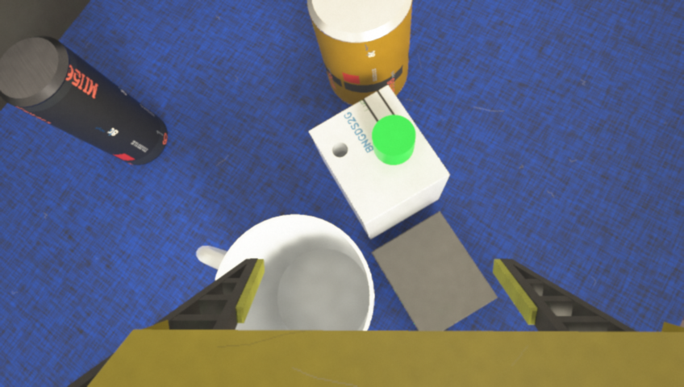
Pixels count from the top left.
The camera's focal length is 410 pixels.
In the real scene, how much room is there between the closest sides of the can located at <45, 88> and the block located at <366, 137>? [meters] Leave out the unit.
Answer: 0.154
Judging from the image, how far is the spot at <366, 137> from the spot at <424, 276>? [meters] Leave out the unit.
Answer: 0.117
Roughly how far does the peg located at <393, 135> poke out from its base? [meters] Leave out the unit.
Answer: 0.020
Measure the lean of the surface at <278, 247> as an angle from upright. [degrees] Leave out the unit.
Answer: 3
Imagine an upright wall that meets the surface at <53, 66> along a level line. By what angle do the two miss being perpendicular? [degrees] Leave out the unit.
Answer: 2
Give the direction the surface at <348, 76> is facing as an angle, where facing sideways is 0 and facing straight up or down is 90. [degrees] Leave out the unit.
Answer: 0
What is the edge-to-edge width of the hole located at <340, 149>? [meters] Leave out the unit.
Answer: 0.012
